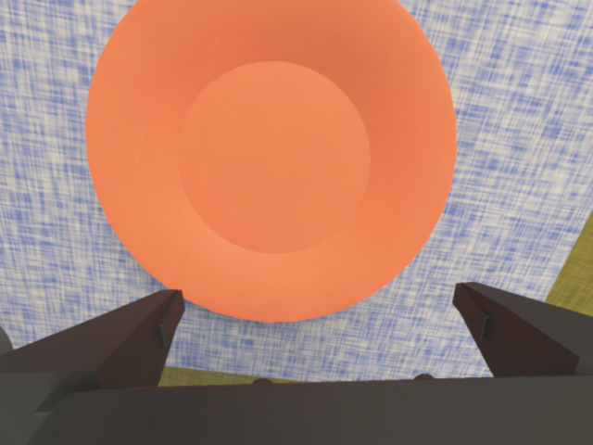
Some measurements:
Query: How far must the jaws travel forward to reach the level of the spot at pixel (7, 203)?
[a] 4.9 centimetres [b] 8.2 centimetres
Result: b
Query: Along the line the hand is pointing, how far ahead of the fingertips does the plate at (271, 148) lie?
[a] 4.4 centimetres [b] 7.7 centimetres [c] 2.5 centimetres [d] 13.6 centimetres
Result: b
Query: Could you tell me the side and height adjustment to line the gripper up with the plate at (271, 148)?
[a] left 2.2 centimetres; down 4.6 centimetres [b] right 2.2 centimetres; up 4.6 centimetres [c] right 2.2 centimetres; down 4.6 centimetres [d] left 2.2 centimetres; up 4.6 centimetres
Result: d
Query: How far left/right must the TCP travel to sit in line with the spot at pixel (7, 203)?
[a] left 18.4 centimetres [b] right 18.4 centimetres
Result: a
